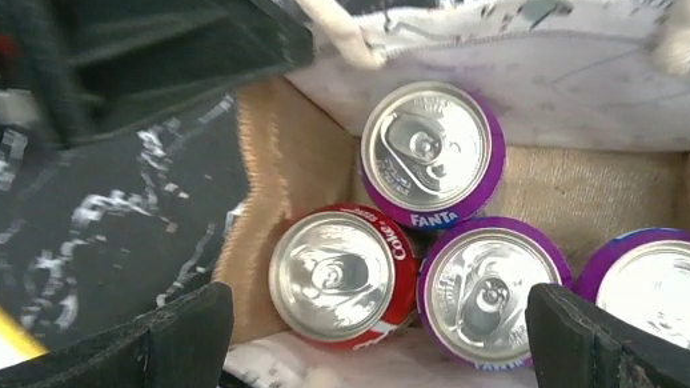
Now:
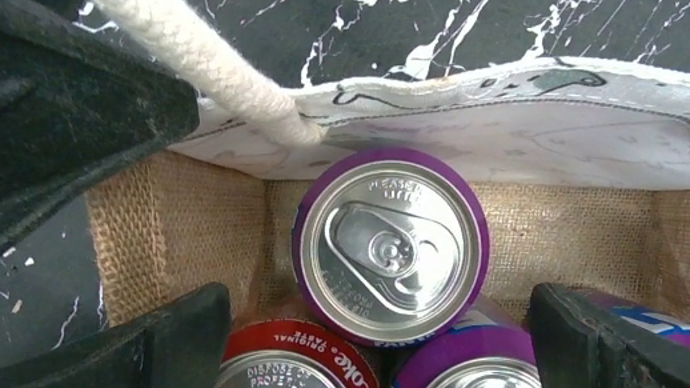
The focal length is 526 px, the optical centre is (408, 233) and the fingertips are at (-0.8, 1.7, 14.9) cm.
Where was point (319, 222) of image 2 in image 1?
[377, 126]
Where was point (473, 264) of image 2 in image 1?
[485, 160]
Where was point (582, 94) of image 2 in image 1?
[562, 25]
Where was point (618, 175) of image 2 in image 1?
[632, 125]
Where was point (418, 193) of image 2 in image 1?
[449, 108]
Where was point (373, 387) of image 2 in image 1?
[409, 255]
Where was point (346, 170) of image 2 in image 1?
[400, 90]
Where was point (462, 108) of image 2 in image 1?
[479, 42]
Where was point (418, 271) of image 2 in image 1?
[444, 163]
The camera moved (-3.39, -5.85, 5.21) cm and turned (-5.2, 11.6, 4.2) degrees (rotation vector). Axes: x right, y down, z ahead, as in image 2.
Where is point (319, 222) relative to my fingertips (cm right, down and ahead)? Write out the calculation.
Match in image 1: (377, 126)
Lens distortion: small
With the camera's turn undone = (377, 126) rotated by (5.2, -11.6, -4.2) degrees = (255, 77)
Disparity in y = 77 − 222 = -145 px
Pixels from centre = 77 − 233 = -156 px
Depth = (focal length × move down − pixels from centre × move ahead) / disparity = (526 × (-5.85) − (-156) × 5.21) / (-145) = (-3077.1 − (-812.76)) / (-145) = -2264.34 / (-145) = 15.6 cm
Right of the camera = (x − centre x) × depth / focal length = (319 − 408) × 15.6 / 526 = -2.6 cm
Down from the camera = (y − centre y) × depth / focal length = (222 − 233) × 15.6 / 526 = -0.3 cm
Offset = (right, down, depth) − fingertips = (-2.6, -0.3, 15.6) − (-0.8, 1.7, 14.9) = (-1.8, -2.0, 0.7) cm
Between the fingers? no
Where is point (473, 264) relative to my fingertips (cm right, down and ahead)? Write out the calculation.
Match in image 1: (485, 160)
Lens distortion: small
With the camera's turn undone = (485, 160) rotated by (5.2, -11.6, -4.2) degrees = (371, 110)
Disparity in y = 110 − 264 = -154 px
Pixels from centre = 110 − 233 = -123 px
Depth = (focal length × move down − pixels from centre × move ahead) / disparity = (526 × (-5.85) − (-123) × 5.21) / (-154) = (-3077.1 − (-640.83)) / (-154) = -2436.27 / (-154) = 15.8 cm
Right of the camera = (x − centre x) × depth / focal length = (473 − 408) × 15.8 / 526 = 2.0 cm
Down from the camera = (y − centre y) × depth / focal length = (264 − 233) × 15.8 / 526 = 0.9 cm
Offset = (right, down, depth) − fingertips = (2.0, 0.9, 15.8) − (-0.8, 1.7, 14.9) = (2.8, -0.8, 0.9) cm
Between the fingers? maybe
